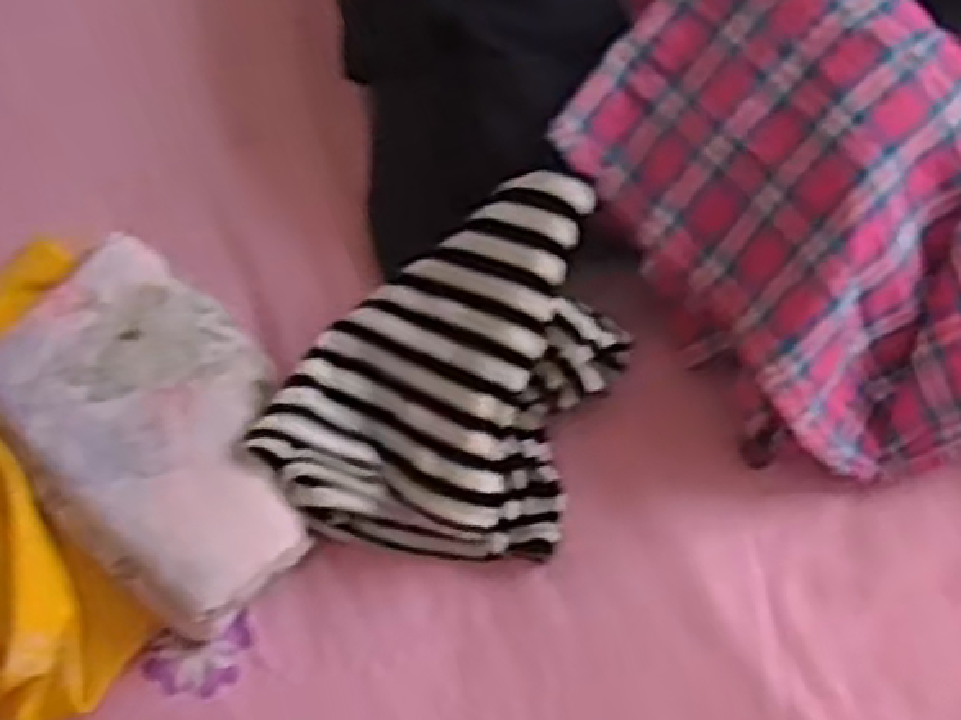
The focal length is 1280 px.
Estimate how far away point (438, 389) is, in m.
0.651
